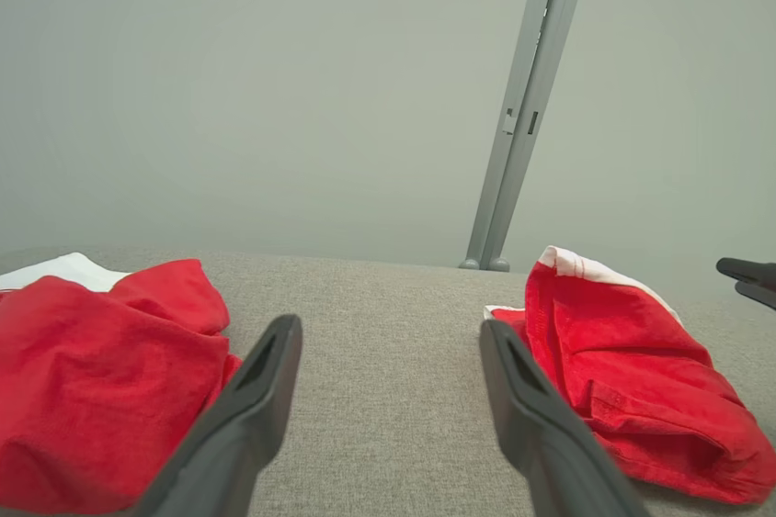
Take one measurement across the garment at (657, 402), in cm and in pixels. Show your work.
True size ≈ 17.3 cm
Edge pixels: (536, 264), (747, 503)
Apparent size = √((747 − 536)² + (503 − 264)²) = 319 px
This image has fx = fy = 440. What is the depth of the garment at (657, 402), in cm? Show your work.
Distance from the camera = focal length × true size ÷ apparent size = 440 × 17.3 ÷ 319 = 23.9 cm
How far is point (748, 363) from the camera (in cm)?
36.2
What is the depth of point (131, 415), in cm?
17.9
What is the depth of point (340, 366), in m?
0.293
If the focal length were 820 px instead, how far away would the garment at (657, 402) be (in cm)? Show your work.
Distance from the camera = focal length × true size ÷ apparent size = 820 × 17.3 ÷ 319 = 44.5 cm
